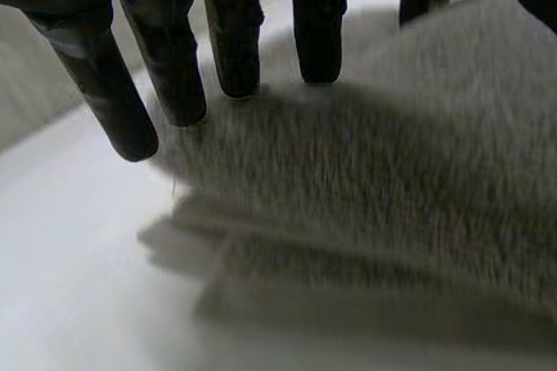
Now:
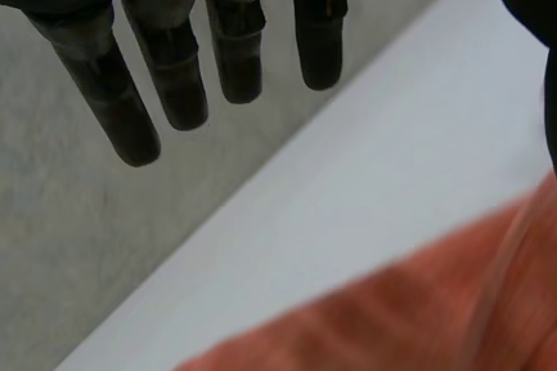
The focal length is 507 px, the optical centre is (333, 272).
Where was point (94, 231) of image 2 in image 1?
out of view
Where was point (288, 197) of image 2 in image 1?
[3, 189]
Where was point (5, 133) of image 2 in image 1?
out of view
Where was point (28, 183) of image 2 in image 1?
out of view
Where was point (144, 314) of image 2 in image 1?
out of view
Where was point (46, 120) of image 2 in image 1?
out of view
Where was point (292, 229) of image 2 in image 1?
out of view
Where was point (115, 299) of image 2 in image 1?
out of view
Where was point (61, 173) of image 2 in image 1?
out of view
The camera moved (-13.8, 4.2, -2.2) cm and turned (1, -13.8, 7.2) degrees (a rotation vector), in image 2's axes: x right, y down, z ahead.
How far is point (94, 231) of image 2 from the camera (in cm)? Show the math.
Match in image 1: out of view, so can't triangulate
Depth ~ 58.8 cm
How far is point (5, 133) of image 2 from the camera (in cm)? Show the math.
Match in image 1: out of view, so can't triangulate
Depth ~ 52.6 cm
